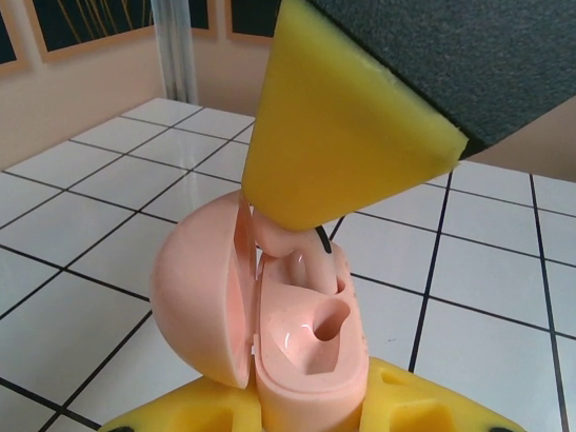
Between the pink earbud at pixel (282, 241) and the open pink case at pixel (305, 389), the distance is 3.0 cm.
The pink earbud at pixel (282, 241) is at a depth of 8.5 cm.
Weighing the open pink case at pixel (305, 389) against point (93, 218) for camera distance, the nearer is the open pink case at pixel (305, 389).
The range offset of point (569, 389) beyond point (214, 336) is 21.3 cm.
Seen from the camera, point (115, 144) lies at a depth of 57.1 cm.
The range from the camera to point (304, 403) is 6.6 cm.
